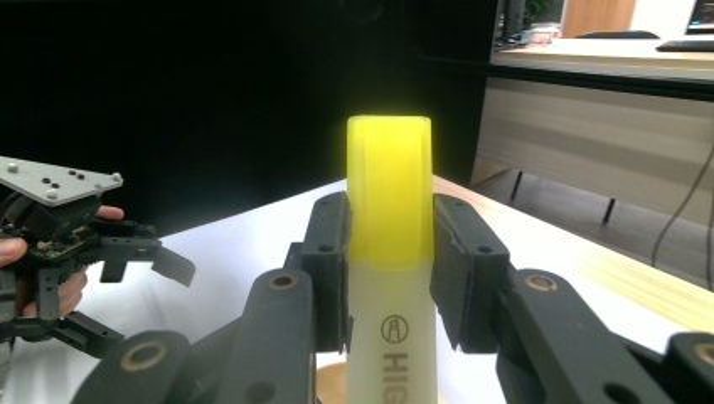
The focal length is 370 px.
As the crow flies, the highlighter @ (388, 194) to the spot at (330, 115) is 0.908 m.
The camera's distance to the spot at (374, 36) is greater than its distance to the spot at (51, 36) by 0.347 m.
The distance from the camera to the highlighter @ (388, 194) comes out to 0.099 m.
